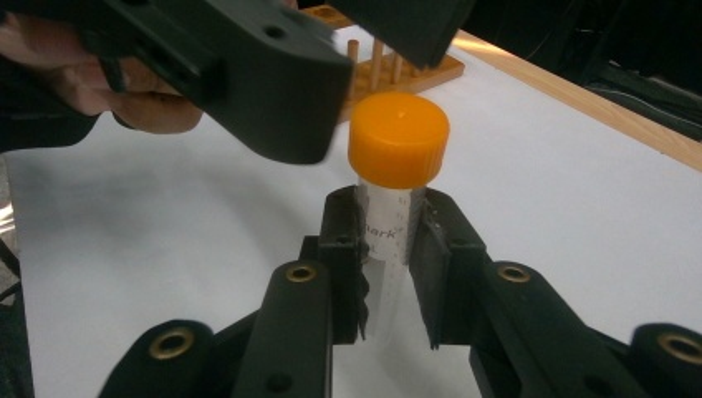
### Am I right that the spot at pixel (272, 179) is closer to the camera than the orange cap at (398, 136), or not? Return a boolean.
false

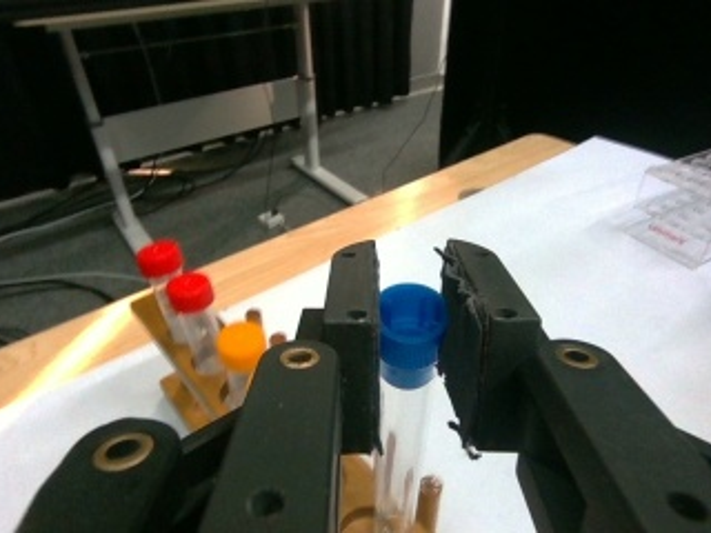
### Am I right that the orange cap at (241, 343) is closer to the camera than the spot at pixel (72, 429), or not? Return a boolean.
true

